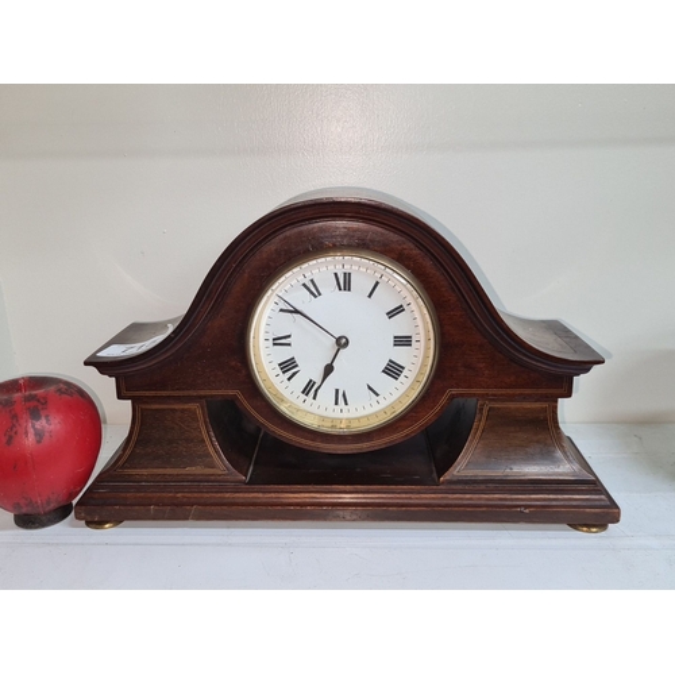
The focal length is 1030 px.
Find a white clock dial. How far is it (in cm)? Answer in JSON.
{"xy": [343, 342], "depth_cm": 58.1}
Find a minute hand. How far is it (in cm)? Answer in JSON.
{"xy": [308, 317], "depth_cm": 58.1}
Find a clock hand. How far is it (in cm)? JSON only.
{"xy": [331, 365], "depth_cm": 58.7}
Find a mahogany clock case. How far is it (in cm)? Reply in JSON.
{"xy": [367, 470], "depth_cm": 61.9}
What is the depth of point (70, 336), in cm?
74.7
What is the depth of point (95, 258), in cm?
72.3
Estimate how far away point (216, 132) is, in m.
0.690
